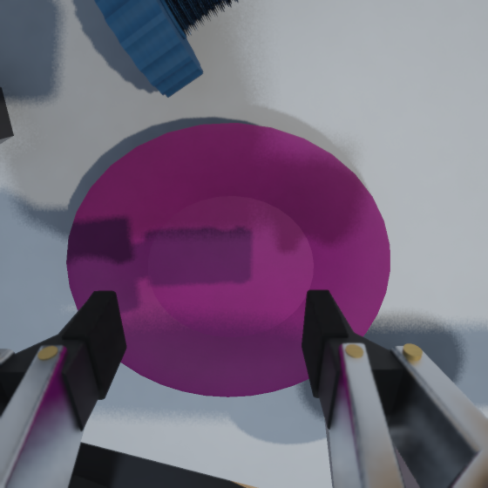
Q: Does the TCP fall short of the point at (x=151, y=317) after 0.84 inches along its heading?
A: yep
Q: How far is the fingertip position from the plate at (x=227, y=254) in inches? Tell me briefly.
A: The plate at (x=227, y=254) is located 2.0 inches from the end effector's fingertips.
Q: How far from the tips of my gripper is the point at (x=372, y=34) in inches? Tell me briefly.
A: The gap between the jaw tips and the point at (x=372, y=34) is about 4.9 inches.
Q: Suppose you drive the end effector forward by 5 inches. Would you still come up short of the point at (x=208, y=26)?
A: nope
